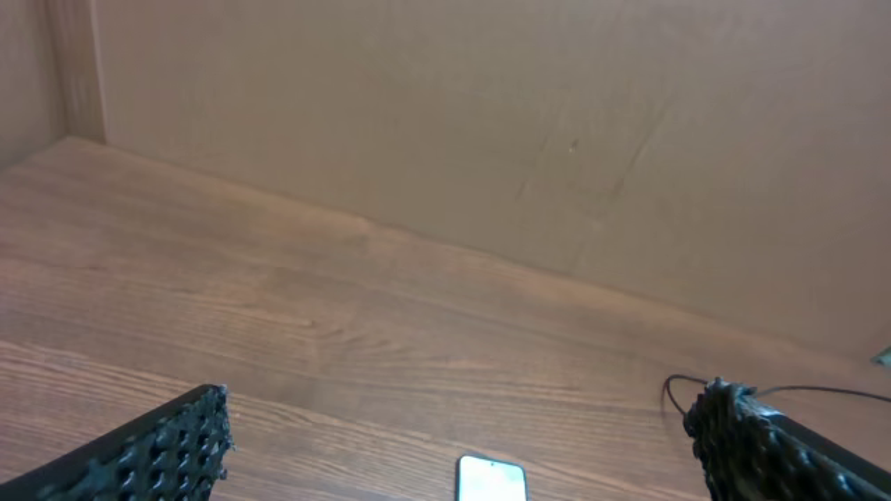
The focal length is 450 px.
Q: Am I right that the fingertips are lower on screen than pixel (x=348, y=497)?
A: No.
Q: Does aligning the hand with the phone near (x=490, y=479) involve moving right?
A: Yes.
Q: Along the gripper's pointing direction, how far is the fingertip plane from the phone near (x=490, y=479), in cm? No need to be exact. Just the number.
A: 25
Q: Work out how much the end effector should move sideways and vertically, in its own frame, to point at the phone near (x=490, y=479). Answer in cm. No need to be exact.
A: 5 right and 35 down
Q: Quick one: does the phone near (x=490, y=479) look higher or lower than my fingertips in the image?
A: Lower.
